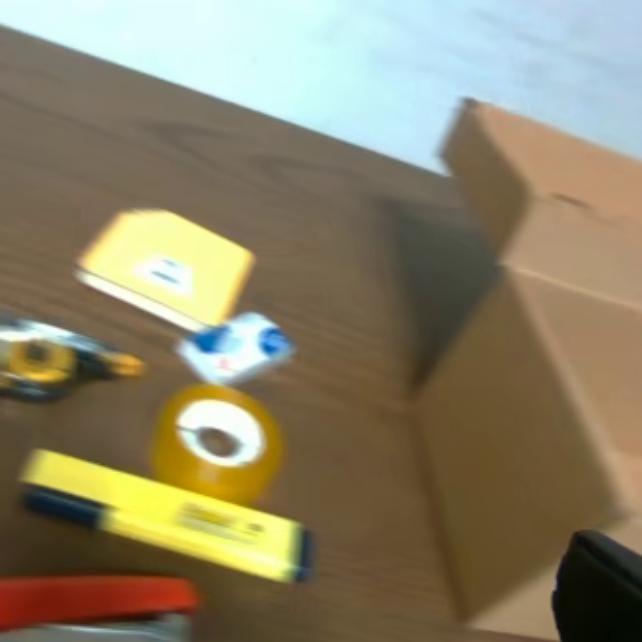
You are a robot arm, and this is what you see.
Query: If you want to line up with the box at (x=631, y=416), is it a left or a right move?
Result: Right.
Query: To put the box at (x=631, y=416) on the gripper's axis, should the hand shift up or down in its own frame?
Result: Down.
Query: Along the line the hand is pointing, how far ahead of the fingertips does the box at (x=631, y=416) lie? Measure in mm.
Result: Around 245 mm.
